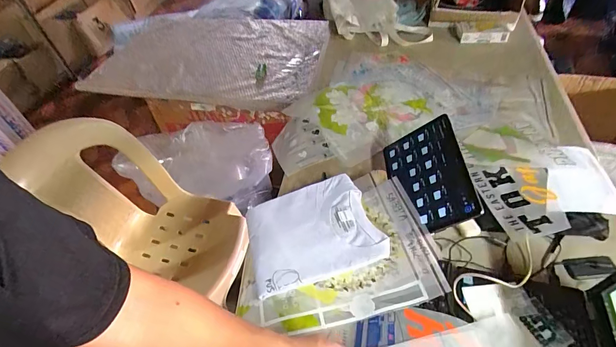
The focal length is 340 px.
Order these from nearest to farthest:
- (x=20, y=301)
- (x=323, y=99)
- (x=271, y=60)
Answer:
(x=20, y=301)
(x=323, y=99)
(x=271, y=60)

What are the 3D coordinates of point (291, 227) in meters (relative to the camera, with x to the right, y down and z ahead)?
(-0.035, 0.115, 0.721)

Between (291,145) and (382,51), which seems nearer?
(291,145)

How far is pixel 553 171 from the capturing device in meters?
0.758

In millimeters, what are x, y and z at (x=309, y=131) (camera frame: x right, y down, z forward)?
(3, -117, 949)

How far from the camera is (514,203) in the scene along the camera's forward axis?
0.717 metres

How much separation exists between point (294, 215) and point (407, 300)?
28.2 centimetres

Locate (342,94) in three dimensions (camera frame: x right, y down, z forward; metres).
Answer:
(0.107, -0.247, 1.046)

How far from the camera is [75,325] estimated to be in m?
0.263

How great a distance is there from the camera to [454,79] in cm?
105.0

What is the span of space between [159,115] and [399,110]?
1.075 metres

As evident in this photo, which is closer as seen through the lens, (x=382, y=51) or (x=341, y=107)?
(x=341, y=107)

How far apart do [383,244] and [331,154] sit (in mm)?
316

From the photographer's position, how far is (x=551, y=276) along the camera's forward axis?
0.638m

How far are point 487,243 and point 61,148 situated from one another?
121.0 centimetres

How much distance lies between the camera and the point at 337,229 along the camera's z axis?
69.9 cm

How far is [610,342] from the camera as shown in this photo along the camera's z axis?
552 millimetres

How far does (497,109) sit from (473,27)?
18.47 inches

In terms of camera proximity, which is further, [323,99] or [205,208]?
[205,208]

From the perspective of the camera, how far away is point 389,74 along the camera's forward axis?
110.1 cm

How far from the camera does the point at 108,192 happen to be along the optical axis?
3.702 ft

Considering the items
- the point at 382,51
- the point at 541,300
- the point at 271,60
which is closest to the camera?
the point at 541,300

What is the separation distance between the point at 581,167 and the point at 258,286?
0.757 m
